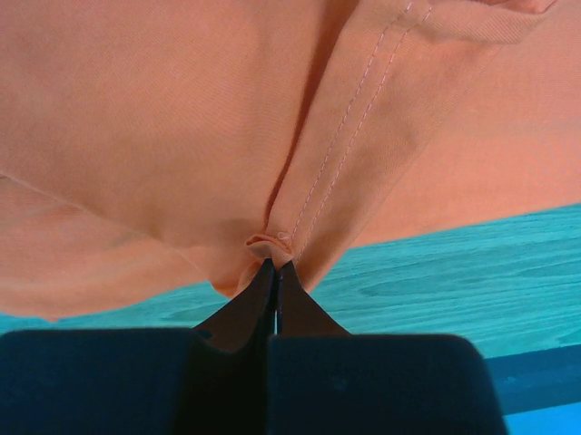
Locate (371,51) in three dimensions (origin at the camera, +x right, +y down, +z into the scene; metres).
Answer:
(0.030, -0.067, 0.137)

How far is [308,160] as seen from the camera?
0.16m

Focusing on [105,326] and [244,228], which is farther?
[105,326]

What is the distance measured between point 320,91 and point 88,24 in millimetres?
87

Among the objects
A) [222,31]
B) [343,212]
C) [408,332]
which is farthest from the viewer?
[408,332]

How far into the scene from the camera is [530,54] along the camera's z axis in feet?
0.49

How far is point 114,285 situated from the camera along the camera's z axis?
7.49 inches

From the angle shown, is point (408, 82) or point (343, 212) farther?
point (343, 212)

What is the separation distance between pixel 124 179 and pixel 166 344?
0.14 m

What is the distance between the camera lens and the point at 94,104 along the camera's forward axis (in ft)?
0.46

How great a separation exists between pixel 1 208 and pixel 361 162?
163mm

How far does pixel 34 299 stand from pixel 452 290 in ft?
0.83

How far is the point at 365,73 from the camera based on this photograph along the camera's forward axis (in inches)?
5.57

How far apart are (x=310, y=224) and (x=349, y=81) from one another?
6.5cm

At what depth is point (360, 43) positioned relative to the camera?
0.441ft

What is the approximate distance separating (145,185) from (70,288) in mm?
79

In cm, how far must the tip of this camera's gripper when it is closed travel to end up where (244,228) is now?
3.5

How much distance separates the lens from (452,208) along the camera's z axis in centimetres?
19.3

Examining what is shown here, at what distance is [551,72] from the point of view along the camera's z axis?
0.508 ft

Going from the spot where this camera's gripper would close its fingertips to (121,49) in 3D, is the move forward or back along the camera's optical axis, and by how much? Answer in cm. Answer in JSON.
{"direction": "back", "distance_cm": 1.9}

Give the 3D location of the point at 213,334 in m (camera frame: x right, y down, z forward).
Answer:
(-0.016, 0.023, 0.072)

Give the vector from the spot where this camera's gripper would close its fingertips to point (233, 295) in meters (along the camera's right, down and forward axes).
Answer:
(-0.027, 0.025, 0.048)

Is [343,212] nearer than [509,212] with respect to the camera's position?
Yes

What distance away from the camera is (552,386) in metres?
0.37

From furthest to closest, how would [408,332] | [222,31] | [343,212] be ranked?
[408,332], [343,212], [222,31]

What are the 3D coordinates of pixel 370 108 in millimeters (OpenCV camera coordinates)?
(33, -48, 149)

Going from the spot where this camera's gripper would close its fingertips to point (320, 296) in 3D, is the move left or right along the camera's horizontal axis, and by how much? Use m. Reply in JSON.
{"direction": "right", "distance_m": 0.023}
